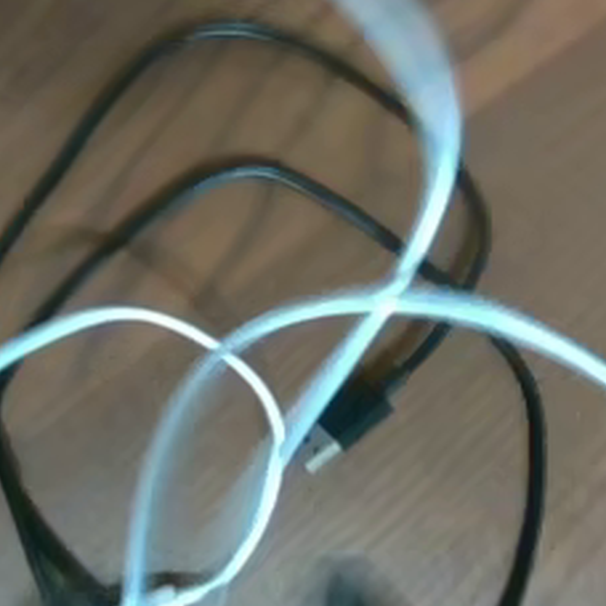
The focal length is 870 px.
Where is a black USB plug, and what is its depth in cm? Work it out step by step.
Pixel: (357, 410)
Opposite edges: (303, 461), (378, 386)
Apparent size = √((378 - 303)² + (461 - 386)²) = 106 px
Real size ≈ 3.4 cm
Depth = focal length × real size / apparent size = 870 × 3.4 / 106 = 27.9 cm
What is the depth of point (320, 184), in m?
0.28
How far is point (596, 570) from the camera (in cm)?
28.1
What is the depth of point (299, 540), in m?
0.28
